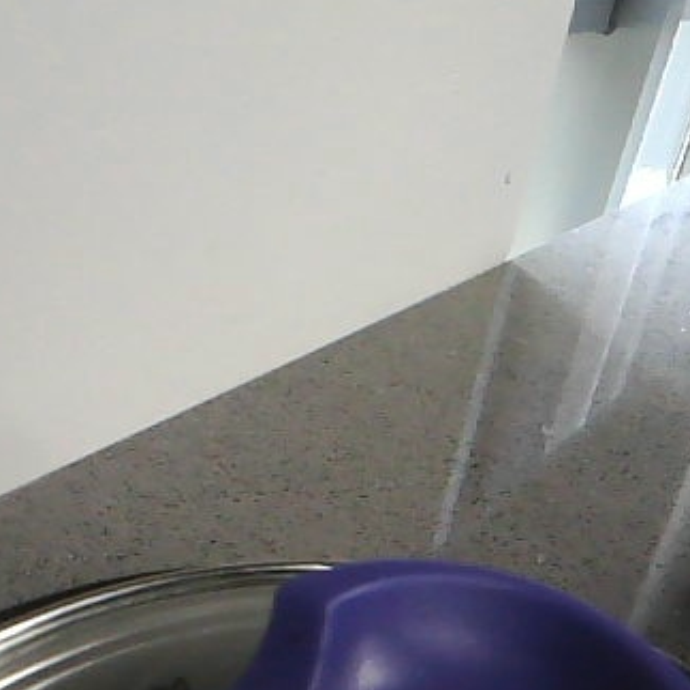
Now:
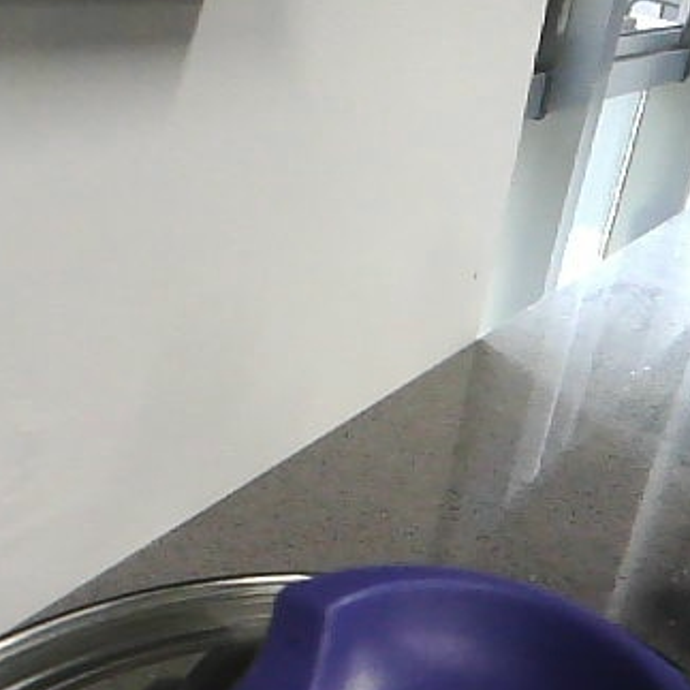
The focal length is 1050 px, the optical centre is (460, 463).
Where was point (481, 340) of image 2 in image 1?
[511, 263]
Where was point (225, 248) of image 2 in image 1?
[139, 79]
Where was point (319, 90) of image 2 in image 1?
out of view
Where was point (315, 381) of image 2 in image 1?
[284, 287]
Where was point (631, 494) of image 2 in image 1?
[679, 458]
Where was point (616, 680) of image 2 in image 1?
on the gripper
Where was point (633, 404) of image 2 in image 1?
out of view
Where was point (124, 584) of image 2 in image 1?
out of view
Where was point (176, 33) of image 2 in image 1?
out of view
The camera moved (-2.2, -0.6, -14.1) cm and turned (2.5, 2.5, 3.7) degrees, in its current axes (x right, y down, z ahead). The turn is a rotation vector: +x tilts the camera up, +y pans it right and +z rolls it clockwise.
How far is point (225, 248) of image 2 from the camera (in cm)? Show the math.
In image 1: (139, 79)
Lens distortion: small
Without the rotation = (139, 79) rotated by (-2.5, -2.5, -3.7) degrees = (70, 148)
Disparity in x = 70 - 225 = -155 px
Pixels from centre = 70 - 460 = -390 px
Depth = (focal length * move right - pixels from centre * move ahead) / disparity = (1050 * (-2.2) - (-390) * (-14.1)) / (-155) = (-2310 - 5499) / (-155) = -7809 / (-155) = 50.4 cm
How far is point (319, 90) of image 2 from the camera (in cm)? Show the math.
In image 1: out of view, so can't triangulate
Depth ~ 52.7 cm
